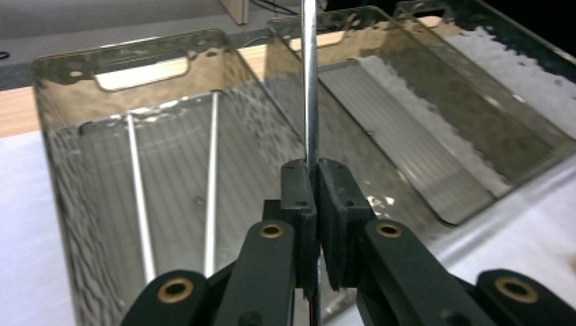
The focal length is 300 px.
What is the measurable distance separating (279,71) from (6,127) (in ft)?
0.92

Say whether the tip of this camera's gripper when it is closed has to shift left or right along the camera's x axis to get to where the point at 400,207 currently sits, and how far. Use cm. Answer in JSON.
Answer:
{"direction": "right", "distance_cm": 7.4}

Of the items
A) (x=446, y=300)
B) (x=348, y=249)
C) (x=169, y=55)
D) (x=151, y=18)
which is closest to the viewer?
(x=446, y=300)

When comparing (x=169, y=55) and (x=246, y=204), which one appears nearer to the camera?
(x=246, y=204)

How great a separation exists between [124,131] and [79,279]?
0.18 m

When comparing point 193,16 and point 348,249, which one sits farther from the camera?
point 193,16

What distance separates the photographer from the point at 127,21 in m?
1.54

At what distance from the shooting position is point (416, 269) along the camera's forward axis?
5.7 centimetres

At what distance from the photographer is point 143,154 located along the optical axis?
27.5 cm

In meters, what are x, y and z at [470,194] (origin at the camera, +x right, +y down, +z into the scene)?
(0.190, 0.033, 0.305)

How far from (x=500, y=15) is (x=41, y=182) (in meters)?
0.58

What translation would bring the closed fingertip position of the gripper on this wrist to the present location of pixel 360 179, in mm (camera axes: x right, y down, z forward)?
(52, 7, 138)

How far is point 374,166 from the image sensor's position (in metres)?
0.23

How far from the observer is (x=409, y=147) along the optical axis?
1.092ft

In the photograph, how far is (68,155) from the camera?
0.21 m

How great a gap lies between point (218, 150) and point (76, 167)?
0.12 m

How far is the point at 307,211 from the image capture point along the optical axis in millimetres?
78

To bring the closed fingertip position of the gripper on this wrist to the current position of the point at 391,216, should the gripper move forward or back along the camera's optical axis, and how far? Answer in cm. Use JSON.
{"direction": "forward", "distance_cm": 11.7}

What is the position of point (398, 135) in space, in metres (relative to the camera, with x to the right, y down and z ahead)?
(0.129, -0.033, 0.342)

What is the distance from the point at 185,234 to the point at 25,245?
0.11 m

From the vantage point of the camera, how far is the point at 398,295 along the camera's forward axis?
0.05 m

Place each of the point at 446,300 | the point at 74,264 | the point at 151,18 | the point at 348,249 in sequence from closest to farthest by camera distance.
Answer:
1. the point at 446,300
2. the point at 348,249
3. the point at 74,264
4. the point at 151,18

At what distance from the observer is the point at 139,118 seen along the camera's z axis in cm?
29.9

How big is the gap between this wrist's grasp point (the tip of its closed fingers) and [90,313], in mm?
130

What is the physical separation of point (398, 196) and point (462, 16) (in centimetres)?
39.5

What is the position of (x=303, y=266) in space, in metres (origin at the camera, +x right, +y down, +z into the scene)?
(0.004, 0.029, 0.082)
